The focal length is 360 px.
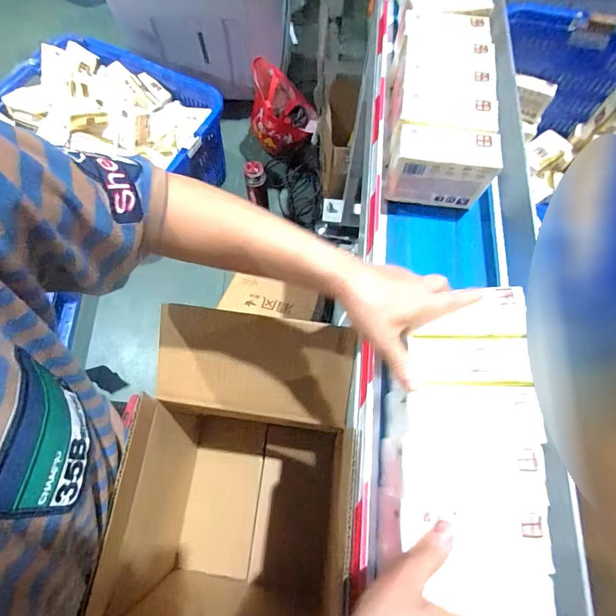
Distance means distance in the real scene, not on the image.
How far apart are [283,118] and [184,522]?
1361mm

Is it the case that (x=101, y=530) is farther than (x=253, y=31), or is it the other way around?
(x=253, y=31)

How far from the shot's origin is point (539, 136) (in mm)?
1032

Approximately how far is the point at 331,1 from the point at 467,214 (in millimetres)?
888

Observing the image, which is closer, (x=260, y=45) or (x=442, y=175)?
(x=442, y=175)

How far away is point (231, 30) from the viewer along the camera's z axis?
4.403 ft

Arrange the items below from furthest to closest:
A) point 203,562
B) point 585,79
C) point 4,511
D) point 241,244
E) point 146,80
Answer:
point 146,80
point 585,79
point 203,562
point 241,244
point 4,511

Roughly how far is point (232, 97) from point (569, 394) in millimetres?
1654

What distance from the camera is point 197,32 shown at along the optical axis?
4.423ft

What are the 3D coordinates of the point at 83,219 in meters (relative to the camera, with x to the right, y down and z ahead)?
(-0.152, -0.060, 0.244)

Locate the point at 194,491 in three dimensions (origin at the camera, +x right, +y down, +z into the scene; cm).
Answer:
(-22.0, 35.7, 70.1)

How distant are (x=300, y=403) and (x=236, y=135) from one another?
5.164 ft

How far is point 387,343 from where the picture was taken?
31.7cm

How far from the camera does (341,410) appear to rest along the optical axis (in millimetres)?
464

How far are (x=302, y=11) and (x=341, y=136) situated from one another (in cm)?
92.3

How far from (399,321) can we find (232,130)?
1.663 m

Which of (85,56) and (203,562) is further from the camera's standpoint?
(85,56)

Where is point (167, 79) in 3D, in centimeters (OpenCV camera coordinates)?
(-50.2, -81.3, 128.5)

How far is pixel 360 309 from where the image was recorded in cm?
30.6

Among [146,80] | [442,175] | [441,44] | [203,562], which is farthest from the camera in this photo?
[146,80]

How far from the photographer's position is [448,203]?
0.488 m

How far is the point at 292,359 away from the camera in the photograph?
46.8cm

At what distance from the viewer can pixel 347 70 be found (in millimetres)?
1123
